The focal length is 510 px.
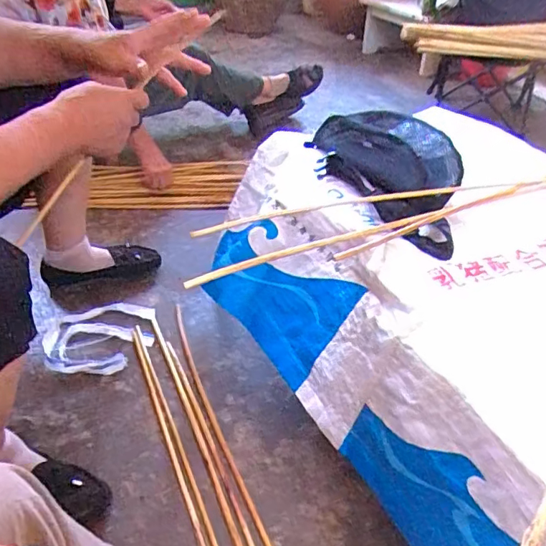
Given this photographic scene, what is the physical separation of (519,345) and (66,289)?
85.7cm

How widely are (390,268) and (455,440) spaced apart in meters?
0.217

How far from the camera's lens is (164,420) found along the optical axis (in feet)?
2.700

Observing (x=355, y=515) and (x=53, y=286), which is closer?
(x=355, y=515)

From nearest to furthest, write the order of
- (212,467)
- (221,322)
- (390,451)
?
(390,451) → (212,467) → (221,322)

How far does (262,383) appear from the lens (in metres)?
0.885

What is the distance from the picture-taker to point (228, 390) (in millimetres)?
873

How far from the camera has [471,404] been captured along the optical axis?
0.498 m

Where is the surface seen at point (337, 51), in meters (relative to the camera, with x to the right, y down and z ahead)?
(0.313, -1.071, 2.472)

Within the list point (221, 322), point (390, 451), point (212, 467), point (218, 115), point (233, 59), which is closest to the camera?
point (390, 451)

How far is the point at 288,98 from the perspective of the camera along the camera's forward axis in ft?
5.126

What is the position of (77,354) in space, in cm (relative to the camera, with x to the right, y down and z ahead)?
(-34.8, 14.5, 91.2)

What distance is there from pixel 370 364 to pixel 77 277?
26.69 inches

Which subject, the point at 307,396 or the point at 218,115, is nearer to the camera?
the point at 307,396

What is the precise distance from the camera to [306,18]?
2250 mm

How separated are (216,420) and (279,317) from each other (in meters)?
0.207

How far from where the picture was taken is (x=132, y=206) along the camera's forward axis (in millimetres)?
1344

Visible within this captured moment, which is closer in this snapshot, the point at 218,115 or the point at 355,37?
the point at 218,115

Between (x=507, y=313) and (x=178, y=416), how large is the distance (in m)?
0.539

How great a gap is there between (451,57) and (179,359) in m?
1.170

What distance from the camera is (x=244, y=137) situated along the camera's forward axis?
1.688 meters

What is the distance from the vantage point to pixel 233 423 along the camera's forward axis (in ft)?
2.694

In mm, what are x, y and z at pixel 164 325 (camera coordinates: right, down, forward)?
(-217, 105, 1021)
